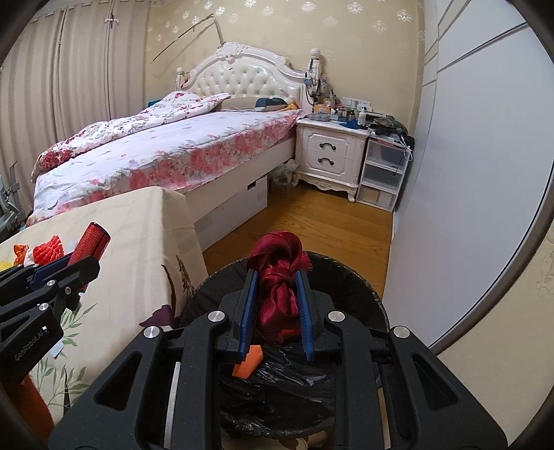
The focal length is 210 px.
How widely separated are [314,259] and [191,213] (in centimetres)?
68.7

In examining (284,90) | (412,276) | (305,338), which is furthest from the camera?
(284,90)

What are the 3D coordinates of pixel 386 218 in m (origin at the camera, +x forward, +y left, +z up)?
(1.434, -0.798, 0.034)

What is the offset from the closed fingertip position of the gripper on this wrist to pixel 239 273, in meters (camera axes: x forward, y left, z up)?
(0.185, 0.059, -0.040)

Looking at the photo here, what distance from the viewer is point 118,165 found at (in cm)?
55.9

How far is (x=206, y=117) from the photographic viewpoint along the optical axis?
1.321 meters

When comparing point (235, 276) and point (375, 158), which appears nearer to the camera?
point (235, 276)

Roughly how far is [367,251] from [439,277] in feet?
2.612

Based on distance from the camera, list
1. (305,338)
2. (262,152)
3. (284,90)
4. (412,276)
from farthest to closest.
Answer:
(284,90) > (262,152) > (412,276) > (305,338)

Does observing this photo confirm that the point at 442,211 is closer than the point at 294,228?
Yes

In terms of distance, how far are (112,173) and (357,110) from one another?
171.0cm

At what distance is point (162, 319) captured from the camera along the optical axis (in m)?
0.160

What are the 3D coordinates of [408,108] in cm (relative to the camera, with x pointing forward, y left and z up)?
(134.6, -108.5, 96.2)

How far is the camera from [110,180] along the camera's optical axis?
497 mm

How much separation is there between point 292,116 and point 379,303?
4.848 ft

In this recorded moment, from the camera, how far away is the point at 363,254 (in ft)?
3.730

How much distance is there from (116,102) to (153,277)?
10.162ft

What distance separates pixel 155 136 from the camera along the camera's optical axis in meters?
0.885

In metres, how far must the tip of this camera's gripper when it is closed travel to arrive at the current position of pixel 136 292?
0.161

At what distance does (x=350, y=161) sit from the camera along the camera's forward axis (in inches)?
56.88

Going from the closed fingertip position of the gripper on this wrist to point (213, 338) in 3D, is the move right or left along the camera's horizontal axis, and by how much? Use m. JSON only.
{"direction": "left", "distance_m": 0.024}

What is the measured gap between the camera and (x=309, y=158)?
1.570m

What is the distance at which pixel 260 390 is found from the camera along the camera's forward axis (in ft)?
0.747

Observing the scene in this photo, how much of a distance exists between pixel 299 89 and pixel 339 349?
1997mm

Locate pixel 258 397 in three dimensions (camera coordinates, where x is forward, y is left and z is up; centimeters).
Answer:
(22.0, 2.6, -23.8)

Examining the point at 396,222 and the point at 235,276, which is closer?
the point at 235,276

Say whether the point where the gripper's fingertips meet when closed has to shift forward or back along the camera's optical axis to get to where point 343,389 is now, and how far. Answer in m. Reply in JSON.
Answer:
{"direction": "back", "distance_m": 0.083}
